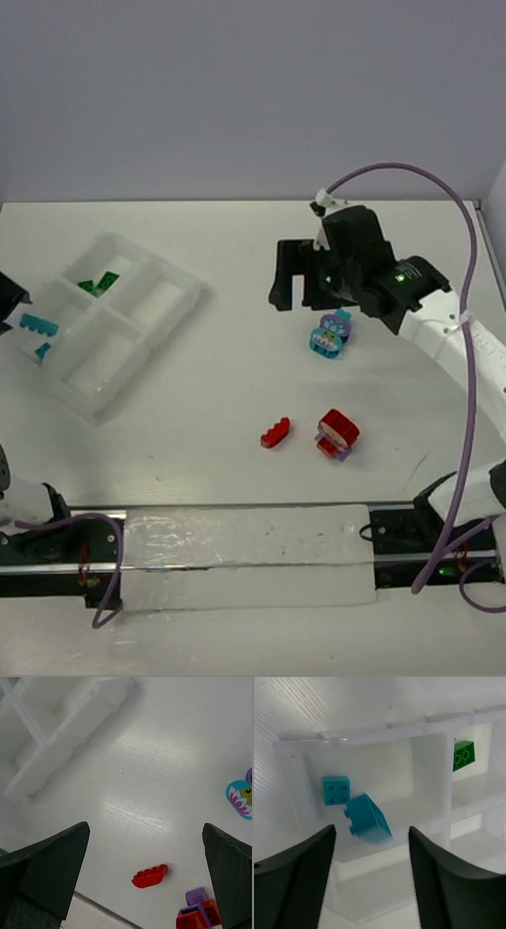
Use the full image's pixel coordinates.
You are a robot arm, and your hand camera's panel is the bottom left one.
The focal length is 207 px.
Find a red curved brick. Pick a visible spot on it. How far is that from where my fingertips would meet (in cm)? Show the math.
Where the fingertips would meet: at (144, 827), depth ≈ 14.9 cm
Red curved brick: at (149, 876), depth ≈ 35.6 cm
Ahead = object depth - fingertip depth = 35.6 - 14.9 = 20.7 cm
Right of the fingertips ≈ 0.1 cm
Down from the fingertips ≈ 11.1 cm
Distance = sqrt(ahead^2 + right^2 + down^2) = sqrt(20.7^2 + 0.1^2 + 11.1^2) = 23.5 cm
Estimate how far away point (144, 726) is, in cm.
37.1
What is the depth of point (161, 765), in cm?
36.6
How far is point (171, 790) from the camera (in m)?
0.36
